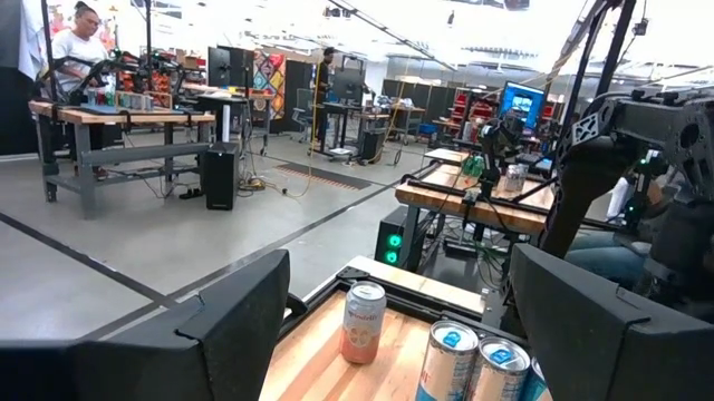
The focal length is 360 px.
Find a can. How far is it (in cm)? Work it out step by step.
Pixel: (447, 368)
Endpoints: (424, 358), (472, 369)
Span in pixels = √((472 - 424)² + (369 - 358)²) = 49 px
Physical span ≈ 5.3 cm
Depth = focal length × physical span / span in pixels = 360 × 5.3 / 49 = 38.9 cm
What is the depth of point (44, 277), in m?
2.126
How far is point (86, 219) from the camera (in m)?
2.951
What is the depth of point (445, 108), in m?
5.893
